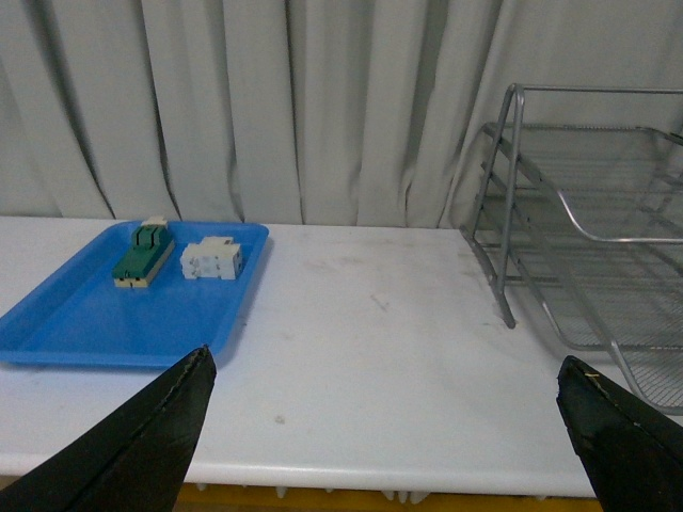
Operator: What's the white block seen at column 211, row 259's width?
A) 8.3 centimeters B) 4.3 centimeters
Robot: A)
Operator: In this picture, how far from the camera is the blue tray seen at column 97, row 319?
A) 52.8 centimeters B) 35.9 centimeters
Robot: A)
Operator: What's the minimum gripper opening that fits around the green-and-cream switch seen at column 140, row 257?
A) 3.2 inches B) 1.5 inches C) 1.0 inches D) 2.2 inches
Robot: D)
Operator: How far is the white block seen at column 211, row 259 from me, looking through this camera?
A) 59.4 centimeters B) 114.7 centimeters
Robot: A)
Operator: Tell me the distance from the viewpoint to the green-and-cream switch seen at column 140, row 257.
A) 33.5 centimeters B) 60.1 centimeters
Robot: B)
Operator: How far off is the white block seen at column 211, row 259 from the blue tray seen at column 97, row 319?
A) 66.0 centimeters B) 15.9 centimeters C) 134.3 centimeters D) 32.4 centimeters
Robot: B)
